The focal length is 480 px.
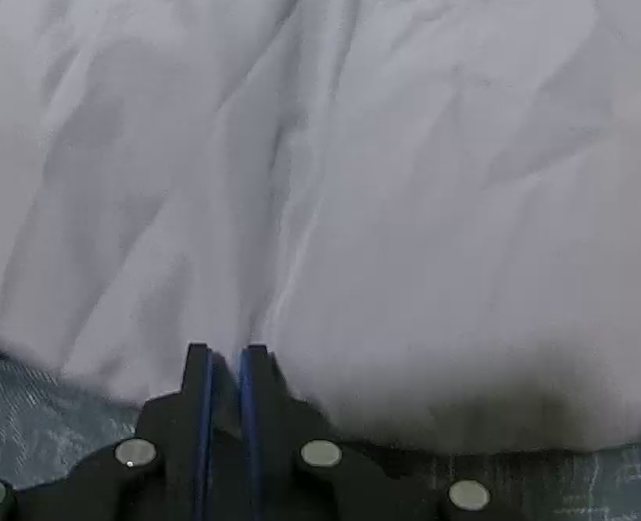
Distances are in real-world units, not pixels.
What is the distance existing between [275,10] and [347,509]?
148mm

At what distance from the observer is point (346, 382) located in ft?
0.395

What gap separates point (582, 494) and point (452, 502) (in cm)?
8.2

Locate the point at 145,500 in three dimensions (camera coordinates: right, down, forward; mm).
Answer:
(-27, 40, 69)

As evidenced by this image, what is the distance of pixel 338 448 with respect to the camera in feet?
0.271

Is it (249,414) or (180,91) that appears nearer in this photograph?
(249,414)

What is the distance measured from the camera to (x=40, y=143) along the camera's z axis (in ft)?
0.412

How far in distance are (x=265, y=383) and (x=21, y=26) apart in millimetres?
152

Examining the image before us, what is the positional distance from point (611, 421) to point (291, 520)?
10.6 centimetres

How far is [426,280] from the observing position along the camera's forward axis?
4.84 inches

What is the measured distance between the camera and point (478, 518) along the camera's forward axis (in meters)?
0.068

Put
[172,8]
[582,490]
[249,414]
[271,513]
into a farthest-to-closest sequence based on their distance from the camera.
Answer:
[172,8] > [582,490] > [249,414] > [271,513]

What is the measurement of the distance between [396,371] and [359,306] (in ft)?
0.063

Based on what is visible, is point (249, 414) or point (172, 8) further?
point (172, 8)

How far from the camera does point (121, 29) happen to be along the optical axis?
13.8cm

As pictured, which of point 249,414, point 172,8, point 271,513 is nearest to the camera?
point 271,513

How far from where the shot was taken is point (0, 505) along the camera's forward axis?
57 millimetres

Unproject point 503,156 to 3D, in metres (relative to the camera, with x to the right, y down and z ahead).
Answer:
(0.053, -0.029, 0.130)

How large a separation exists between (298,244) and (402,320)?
1.31 inches

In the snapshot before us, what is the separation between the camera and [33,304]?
4.69 inches

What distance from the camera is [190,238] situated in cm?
12.4

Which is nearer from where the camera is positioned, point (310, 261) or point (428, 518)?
point (428, 518)

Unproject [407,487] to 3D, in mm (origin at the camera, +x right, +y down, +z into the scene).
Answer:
(17, 40, 78)
